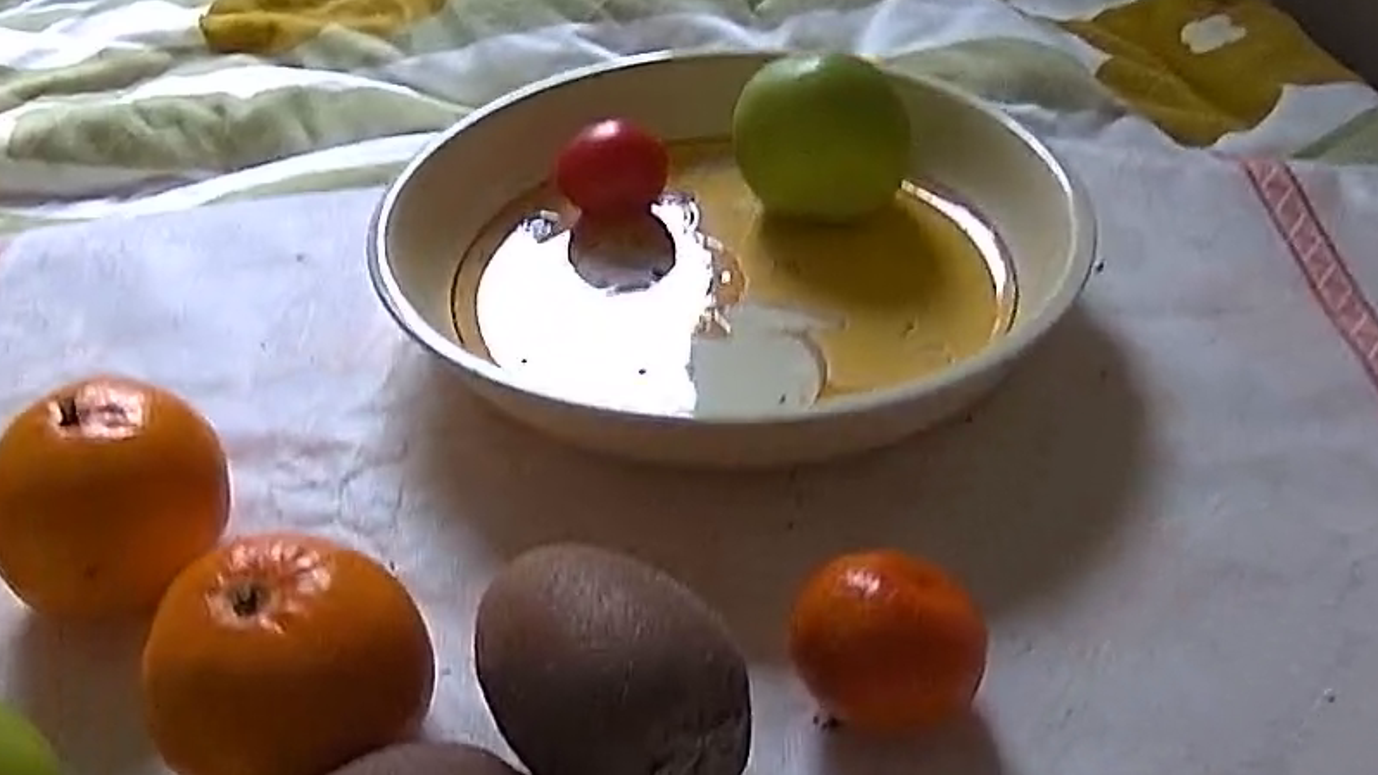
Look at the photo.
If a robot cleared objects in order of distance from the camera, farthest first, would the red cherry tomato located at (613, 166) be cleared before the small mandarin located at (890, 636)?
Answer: yes
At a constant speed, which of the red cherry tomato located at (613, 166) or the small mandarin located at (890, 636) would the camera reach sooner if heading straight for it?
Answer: the small mandarin
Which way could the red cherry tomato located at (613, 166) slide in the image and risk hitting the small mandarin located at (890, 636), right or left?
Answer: right
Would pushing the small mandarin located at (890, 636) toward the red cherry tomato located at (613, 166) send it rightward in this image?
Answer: no
